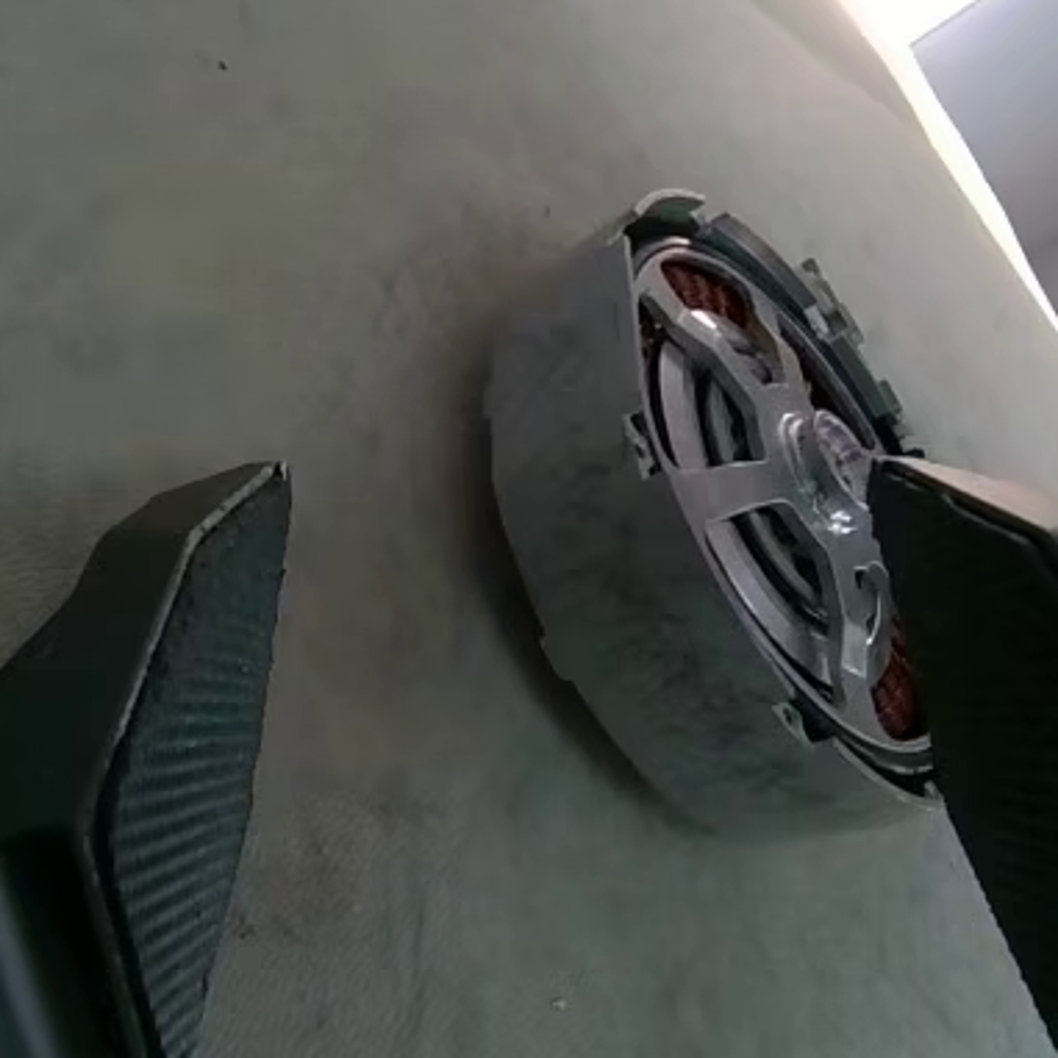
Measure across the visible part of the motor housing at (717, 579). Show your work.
Physical size ≈ 9.9 cm
Endpoints: (674, 188), (746, 840)
Apparent size = √((746 - 674)² + (840 - 188)²) = 656 px
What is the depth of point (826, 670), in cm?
13.7
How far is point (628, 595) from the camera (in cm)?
13.1
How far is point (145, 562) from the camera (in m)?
0.078
